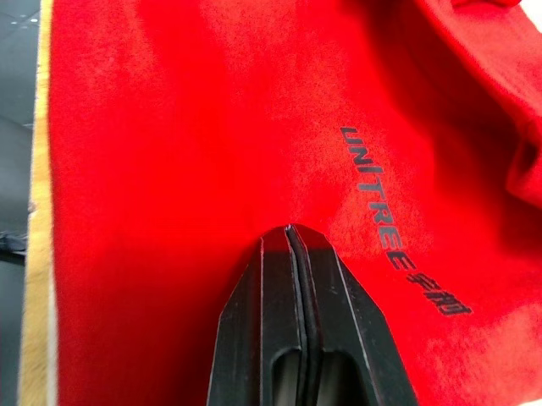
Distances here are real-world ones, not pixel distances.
The point at column 205, row 70 and the point at column 74, row 270 are 0.073 m apart.
The estimated depth of the point at column 30, row 370 from the camera is 0.064 m.
Judging by eye, the point at column 141, row 92 is 0.100 m from the camera.
Looking through the camera, the point at column 74, row 270 is about 0.074 m away.
Comparing how far the point at column 31, row 238 and the point at column 458, row 224 are from the camera, the farther is the point at column 458, row 224.
